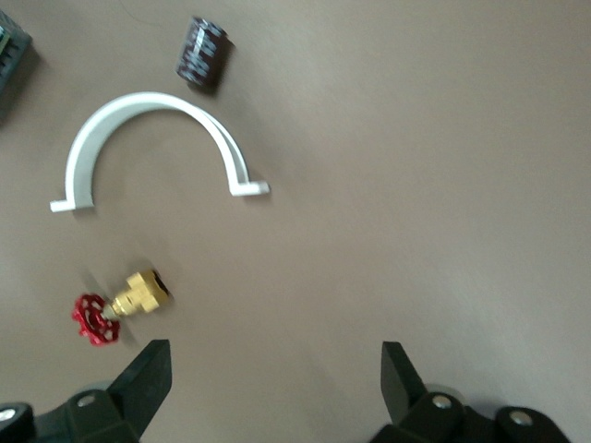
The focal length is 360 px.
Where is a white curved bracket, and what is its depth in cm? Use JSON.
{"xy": [117, 111], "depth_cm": 30.6}
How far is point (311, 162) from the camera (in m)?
0.305
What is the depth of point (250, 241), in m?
0.322
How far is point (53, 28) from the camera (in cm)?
32.5
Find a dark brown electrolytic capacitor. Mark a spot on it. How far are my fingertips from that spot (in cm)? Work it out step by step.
Where the fingertips would meet: pixel (275, 360), depth ≈ 16.4 cm
Dark brown electrolytic capacitor: pixel (206, 48), depth ≈ 28.2 cm
Ahead = object depth − fingertip depth = 28.2 − 16.4 = 11.8 cm
Right of the fingertips ≈ -6.3 cm
Down from the fingertips ≈ -20.2 cm
Distance = √(ahead² + right² + down²) = √(11.8² + (-6.3)² + (-20.2)²) = 24.2 cm
